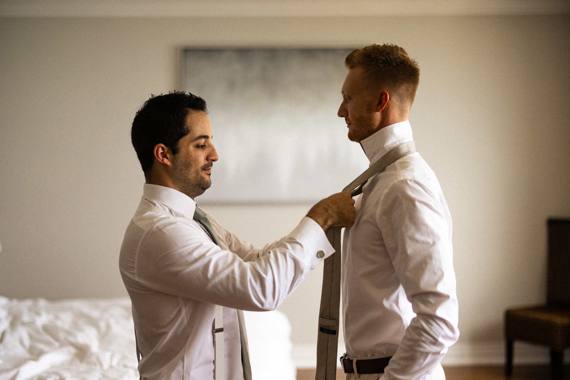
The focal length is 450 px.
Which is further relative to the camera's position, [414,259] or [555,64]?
[555,64]

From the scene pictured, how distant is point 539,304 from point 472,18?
2.37 m

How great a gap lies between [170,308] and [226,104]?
8.20ft

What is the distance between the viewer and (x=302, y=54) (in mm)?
3543

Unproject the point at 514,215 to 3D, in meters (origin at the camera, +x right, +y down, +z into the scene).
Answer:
(1.85, 0.21, 3.65)

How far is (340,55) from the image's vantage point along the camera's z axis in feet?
11.7

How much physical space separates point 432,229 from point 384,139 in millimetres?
319

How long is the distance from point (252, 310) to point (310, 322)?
2.60m

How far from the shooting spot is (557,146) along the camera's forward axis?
364cm

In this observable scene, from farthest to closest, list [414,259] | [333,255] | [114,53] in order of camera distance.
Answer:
[114,53] > [333,255] > [414,259]

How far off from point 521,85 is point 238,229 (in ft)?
8.33

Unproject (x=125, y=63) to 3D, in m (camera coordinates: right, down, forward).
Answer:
(-1.25, -0.99, 3.53)

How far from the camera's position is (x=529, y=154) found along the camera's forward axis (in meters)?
3.65

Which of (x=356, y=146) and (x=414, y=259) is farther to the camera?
(x=356, y=146)

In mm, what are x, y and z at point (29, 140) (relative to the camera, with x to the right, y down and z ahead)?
(-1983, -381, 3512)

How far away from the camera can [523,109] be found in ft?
11.9

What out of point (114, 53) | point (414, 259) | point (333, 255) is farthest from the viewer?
point (114, 53)

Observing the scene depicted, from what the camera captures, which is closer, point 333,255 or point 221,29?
point 333,255

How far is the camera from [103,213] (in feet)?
11.6

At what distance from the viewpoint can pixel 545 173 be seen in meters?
3.65

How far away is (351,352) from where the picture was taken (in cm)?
124

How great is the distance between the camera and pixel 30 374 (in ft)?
5.85

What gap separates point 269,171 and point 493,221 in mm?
1849
